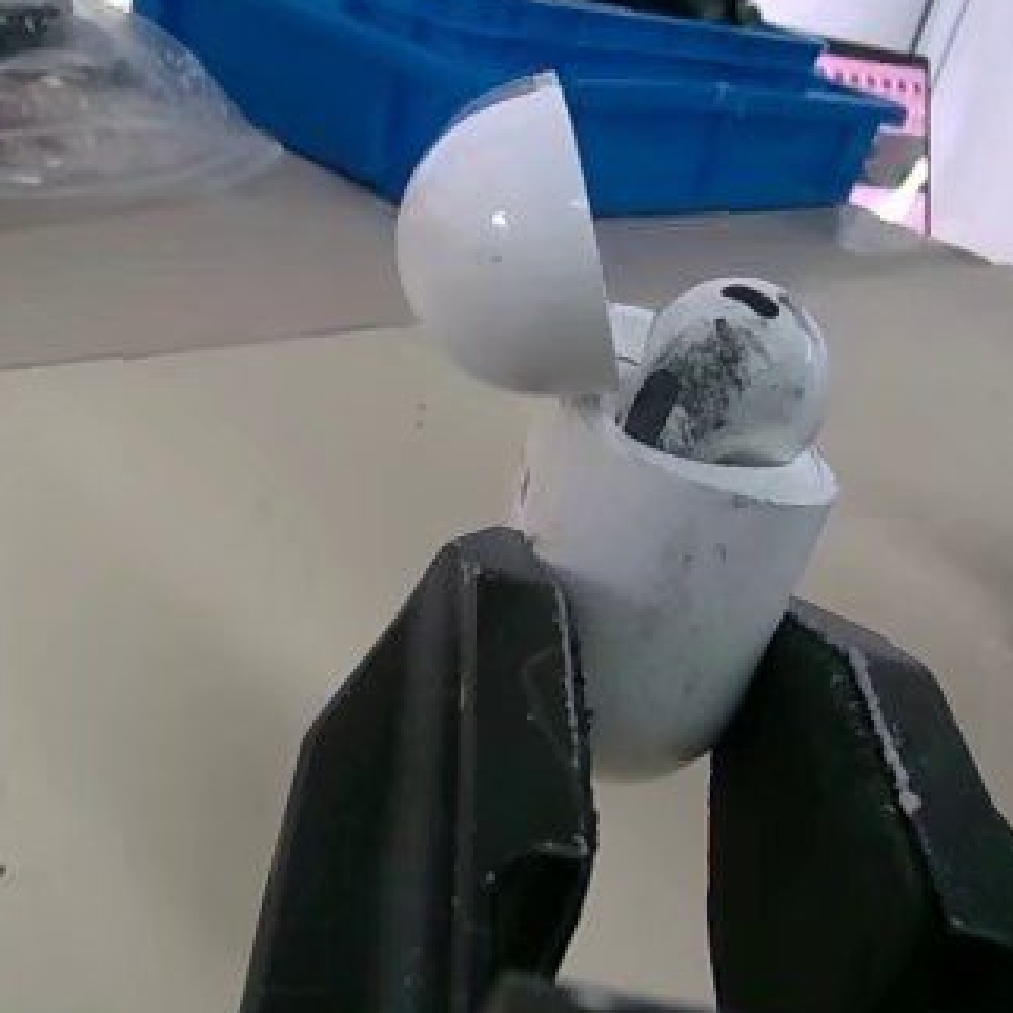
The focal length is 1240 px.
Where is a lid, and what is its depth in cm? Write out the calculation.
Position in the image: (497, 238)
Opposite edges: (468, 108), (525, 393)
Size in the image = √((525 − 468)² + (393 − 108)²) = 291 px
True size ≈ 1.8 cm
Depth = focal length × true size ÷ size in the image = 1240 × 1.8 ÷ 291 = 7.7 cm
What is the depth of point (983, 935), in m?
0.062
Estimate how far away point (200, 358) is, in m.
0.318
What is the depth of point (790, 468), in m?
0.084
